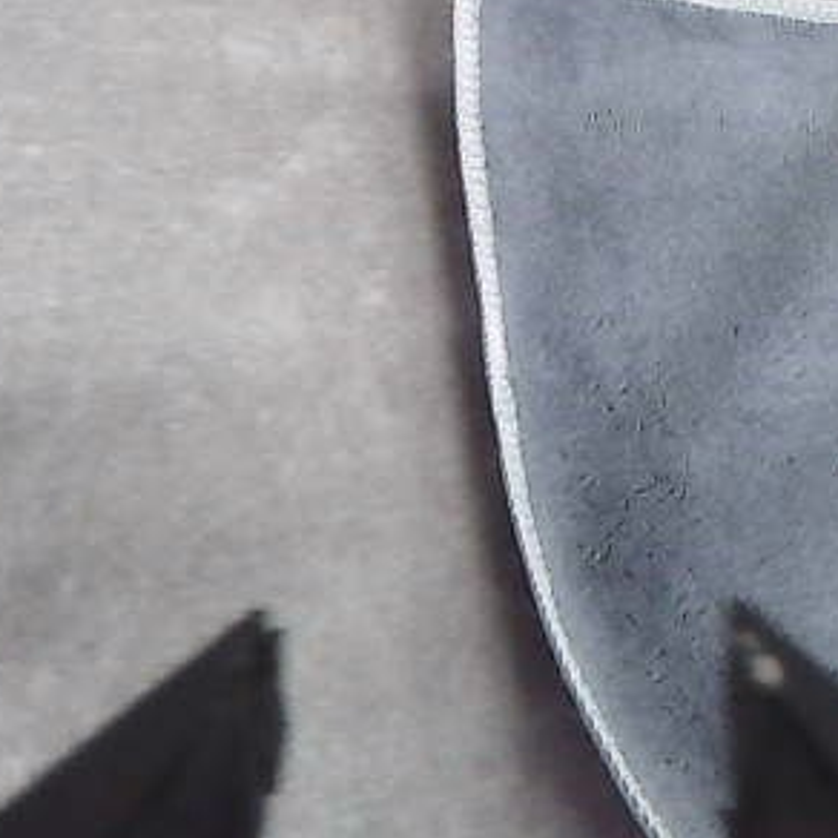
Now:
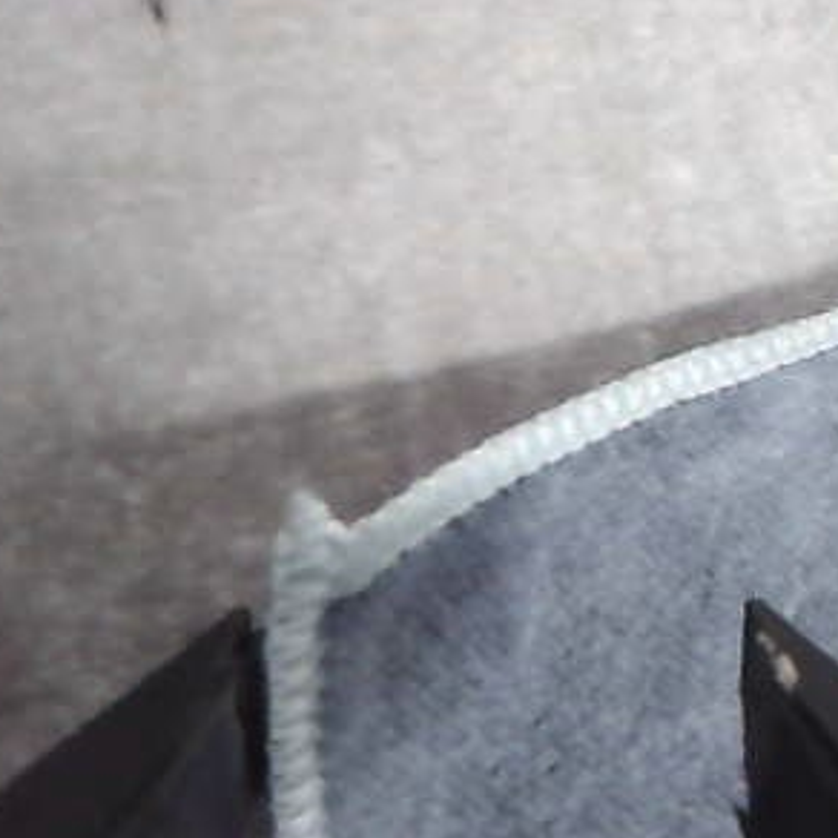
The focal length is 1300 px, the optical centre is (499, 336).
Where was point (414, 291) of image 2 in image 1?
out of view
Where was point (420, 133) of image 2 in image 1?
out of view
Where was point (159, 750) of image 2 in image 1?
on the gripper
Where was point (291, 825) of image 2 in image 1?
[463, 81]
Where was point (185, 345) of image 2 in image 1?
out of view
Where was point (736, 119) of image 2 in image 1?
out of view
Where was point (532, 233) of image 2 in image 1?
out of view
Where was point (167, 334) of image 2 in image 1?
out of view
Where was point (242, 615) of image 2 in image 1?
on the gripper
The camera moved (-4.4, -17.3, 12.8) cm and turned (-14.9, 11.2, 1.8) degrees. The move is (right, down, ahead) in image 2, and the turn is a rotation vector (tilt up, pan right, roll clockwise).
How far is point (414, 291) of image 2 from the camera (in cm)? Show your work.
In image 1: out of view, so can't triangulate
Estimated depth ≈ 15.2 cm
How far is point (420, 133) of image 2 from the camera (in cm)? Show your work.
In image 1: out of view, so can't triangulate
Estimated depth ≈ 15.5 cm
